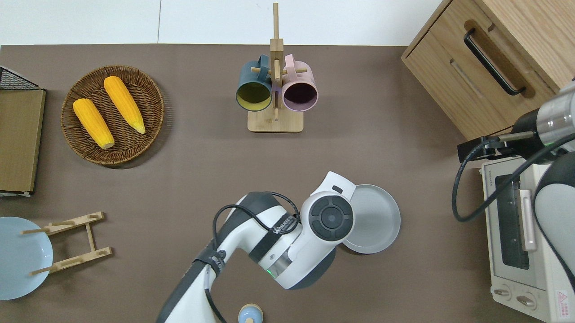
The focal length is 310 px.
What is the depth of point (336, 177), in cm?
61.9
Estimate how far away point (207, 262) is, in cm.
43.7
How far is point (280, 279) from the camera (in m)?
0.492
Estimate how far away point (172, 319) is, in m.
0.382
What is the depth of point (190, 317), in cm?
38.3
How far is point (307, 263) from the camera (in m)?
0.473
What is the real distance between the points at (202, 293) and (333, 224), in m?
0.202
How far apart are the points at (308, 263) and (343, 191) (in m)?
0.184
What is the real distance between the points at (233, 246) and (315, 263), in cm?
12.8
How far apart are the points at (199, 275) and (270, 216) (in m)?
0.137
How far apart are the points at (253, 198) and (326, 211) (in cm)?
12.3
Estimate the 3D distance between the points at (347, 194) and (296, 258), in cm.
18.8
